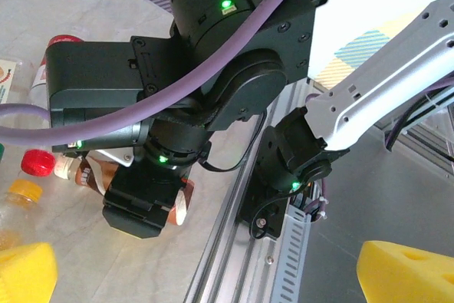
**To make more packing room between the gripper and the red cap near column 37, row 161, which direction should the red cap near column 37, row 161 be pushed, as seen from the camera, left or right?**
left

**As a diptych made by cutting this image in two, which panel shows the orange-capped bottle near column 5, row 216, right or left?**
left

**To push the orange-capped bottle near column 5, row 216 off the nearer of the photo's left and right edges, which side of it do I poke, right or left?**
right

